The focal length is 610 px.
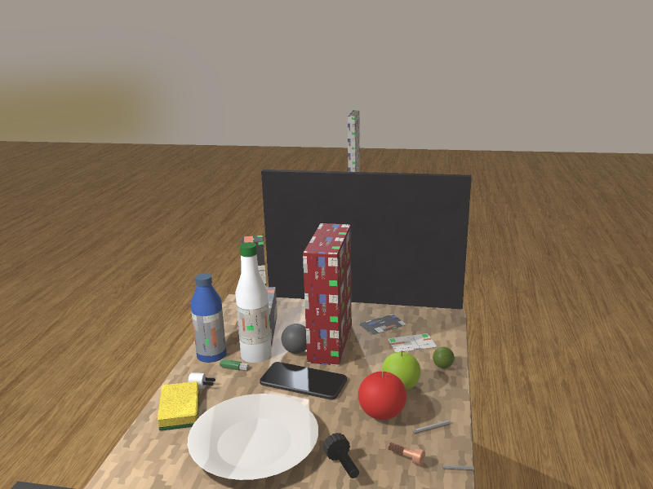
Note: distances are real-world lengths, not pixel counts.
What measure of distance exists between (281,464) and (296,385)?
0.205 metres

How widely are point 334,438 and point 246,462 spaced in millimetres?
135

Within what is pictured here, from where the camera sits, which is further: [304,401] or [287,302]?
[287,302]

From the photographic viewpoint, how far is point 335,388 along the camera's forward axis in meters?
1.071

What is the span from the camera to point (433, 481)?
87.1 centimetres

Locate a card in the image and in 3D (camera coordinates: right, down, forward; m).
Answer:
(411, 342), at (0.171, 0.197, 1.222)

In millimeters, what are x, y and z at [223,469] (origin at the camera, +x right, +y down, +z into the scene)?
(-149, 327, 883)

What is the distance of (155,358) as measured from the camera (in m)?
2.381

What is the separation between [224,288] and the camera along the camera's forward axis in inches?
115.98

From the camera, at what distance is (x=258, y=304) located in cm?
112.6

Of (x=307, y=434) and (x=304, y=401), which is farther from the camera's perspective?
(x=304, y=401)

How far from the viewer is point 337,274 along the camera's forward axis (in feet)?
3.545

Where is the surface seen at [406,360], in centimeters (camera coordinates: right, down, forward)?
(13.7, 20.1, 105.3)

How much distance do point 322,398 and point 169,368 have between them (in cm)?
139.8

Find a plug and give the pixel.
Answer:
(233, 364)

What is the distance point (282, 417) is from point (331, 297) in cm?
23.0

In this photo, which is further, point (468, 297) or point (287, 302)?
point (468, 297)

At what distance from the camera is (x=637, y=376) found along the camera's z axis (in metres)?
2.192

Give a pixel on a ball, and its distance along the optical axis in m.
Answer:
(443, 357), 1.115 m

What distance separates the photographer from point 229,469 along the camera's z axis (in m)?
0.887

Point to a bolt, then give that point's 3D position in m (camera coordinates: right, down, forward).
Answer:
(339, 452), at (0.020, 0.305, 0.893)
